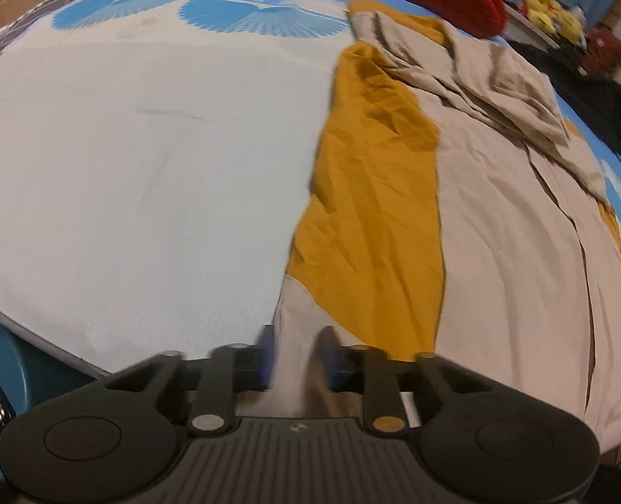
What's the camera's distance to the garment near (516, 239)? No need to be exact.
The camera is 10 inches from the garment near (516, 239).

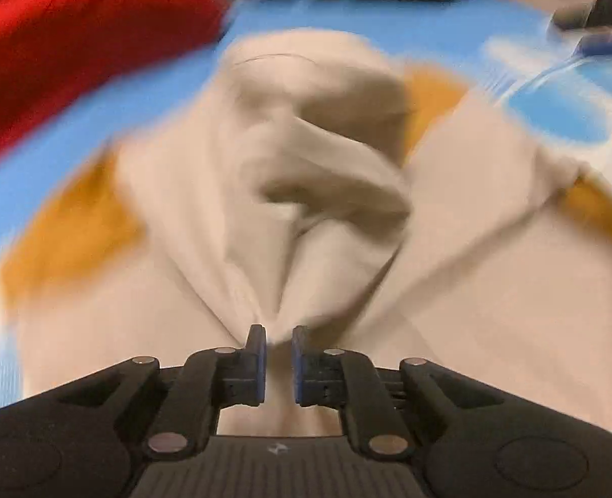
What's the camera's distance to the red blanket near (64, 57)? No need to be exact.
The camera is 18 inches from the red blanket near (64, 57).

